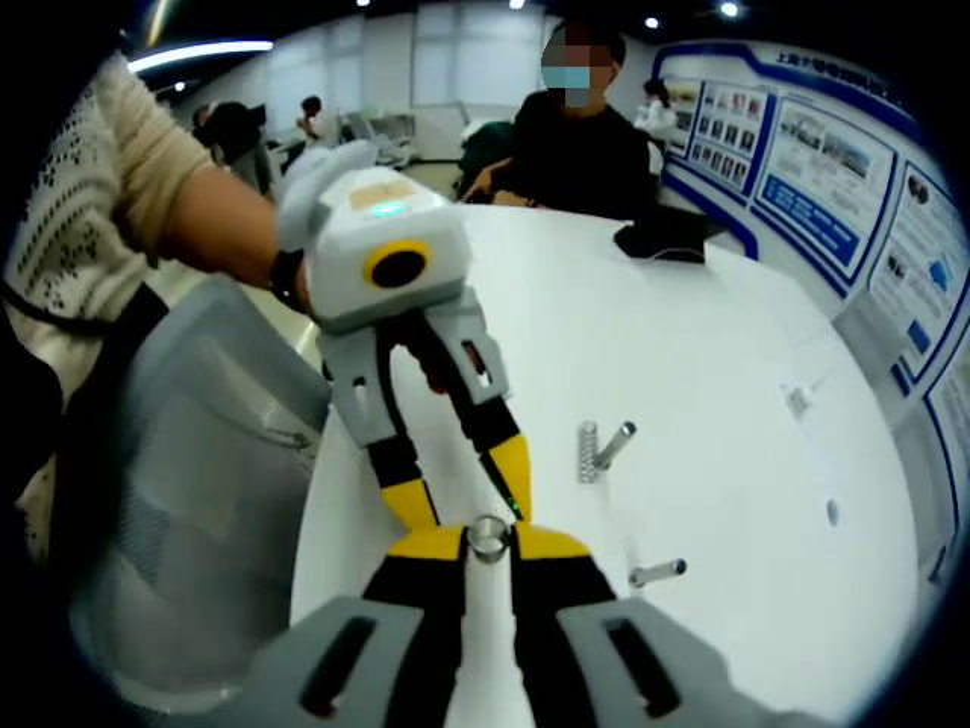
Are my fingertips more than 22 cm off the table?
no
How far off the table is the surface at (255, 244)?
14.9 cm
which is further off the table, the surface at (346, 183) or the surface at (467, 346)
the surface at (346, 183)
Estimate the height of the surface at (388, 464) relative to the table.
9.8 cm
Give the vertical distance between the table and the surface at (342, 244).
18.7 cm
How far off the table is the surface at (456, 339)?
12.2 cm
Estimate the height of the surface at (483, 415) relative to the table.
10.4 cm
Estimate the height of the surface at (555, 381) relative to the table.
0.0 cm
